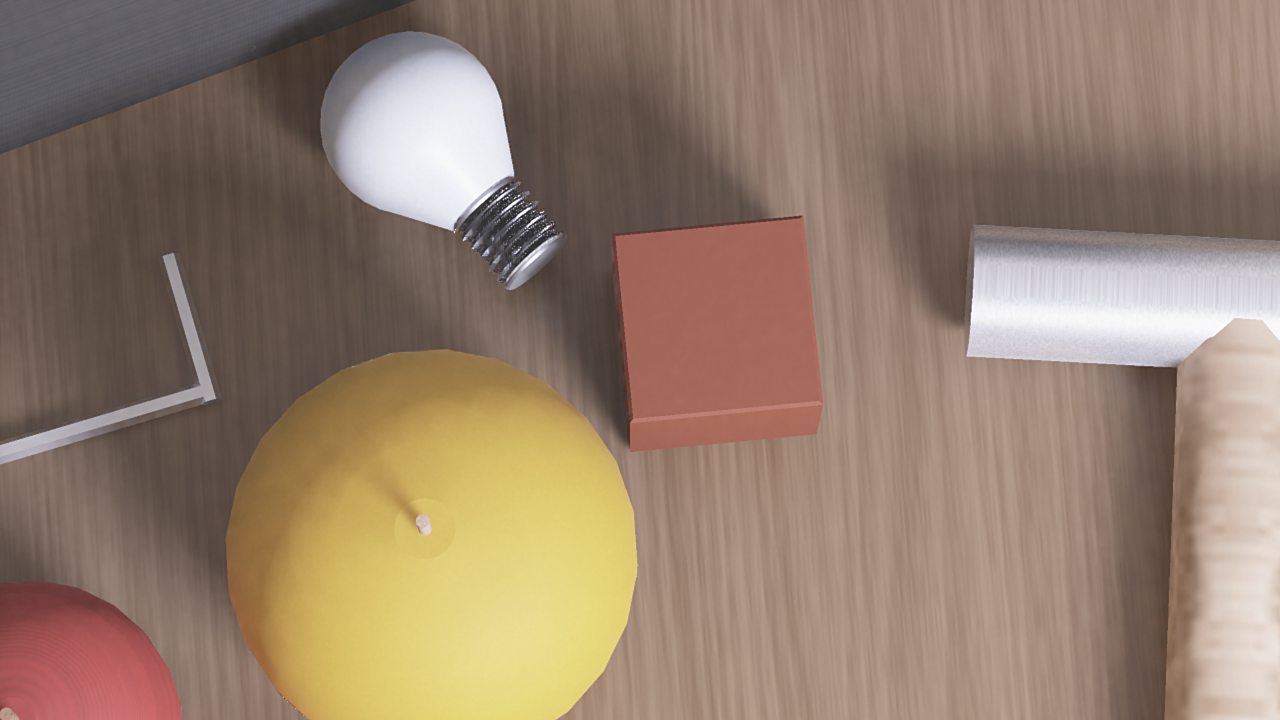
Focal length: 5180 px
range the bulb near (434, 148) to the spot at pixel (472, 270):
0.039 m
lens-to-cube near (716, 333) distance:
1.018 m
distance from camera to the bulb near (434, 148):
1.029 m
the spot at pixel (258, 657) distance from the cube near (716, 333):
0.110 m
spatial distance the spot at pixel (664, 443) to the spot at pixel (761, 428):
0.021 m
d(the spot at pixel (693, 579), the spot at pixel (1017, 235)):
0.096 m
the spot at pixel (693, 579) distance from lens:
1.048 m
